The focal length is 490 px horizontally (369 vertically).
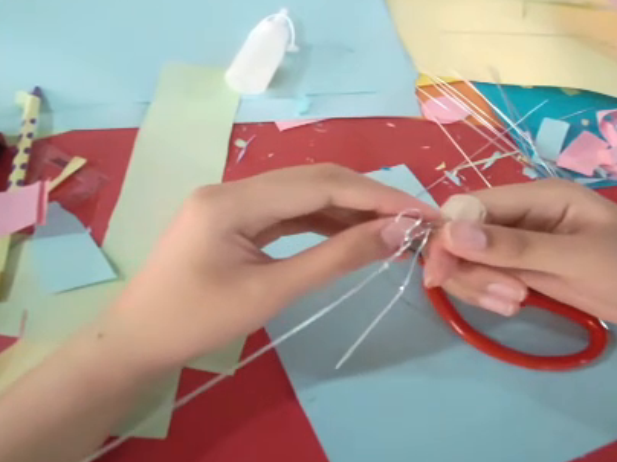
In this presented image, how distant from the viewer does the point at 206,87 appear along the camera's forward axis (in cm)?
33.0

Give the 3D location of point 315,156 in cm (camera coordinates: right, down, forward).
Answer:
(0.4, -6.4, 30.9)

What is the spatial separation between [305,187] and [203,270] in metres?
0.05

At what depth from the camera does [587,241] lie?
0.587 ft

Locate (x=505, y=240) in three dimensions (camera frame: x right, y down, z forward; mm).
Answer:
(71, 4, 177)

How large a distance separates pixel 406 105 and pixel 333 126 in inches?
2.19

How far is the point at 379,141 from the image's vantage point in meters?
0.32

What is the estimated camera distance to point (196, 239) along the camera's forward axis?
0.17m

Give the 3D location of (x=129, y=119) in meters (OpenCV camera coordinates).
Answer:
(-0.118, -0.098, 0.315)

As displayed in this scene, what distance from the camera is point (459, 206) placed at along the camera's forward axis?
0.19m

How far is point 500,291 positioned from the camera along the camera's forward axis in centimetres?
18.9

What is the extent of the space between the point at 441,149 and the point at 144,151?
0.19 m

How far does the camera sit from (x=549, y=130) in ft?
1.04

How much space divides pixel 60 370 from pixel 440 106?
0.960 feet

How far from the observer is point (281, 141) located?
1.033 ft

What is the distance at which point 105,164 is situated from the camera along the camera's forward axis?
0.30 metres
